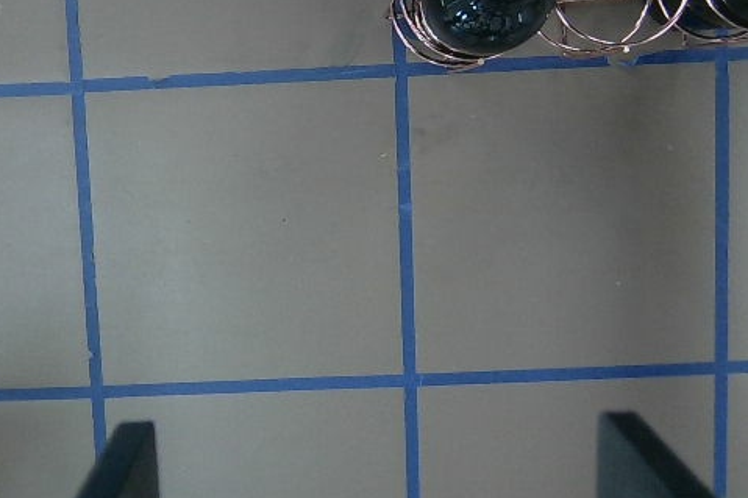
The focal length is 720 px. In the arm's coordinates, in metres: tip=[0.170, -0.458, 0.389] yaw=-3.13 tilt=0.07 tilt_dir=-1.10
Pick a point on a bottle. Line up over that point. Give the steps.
Bottle: at (473, 16)
Where the gripper would land: (354, 227)
Gap right in the picture ≈ 0.060 m
Gap up in the picture ≈ 0.128 m
Picture right, in the arm's axes = (cos(yaw), sin(yaw)) = (cos(-3.13), sin(-3.13)) = (-1.000, -0.012)
Picture up, in the arm's axes = (-sin(yaw), cos(yaw)) = (0.012, -1.000)
Move = gap right * picture right + gap up * picture up = 0.060 * (-1.000, -0.012) + 0.128 * (0.012, -1.000) = (-0.058, -0.129) m
Target = tip + move = (0.170, -0.458) + (-0.058, -0.129) = (0.112, -0.587) m
Length of the move = sqrt((-0.058)^2 + (-0.129)^2) = 0.141 m
Already lined up (within 0.02 m)? 0.141 >= 0.02, so no
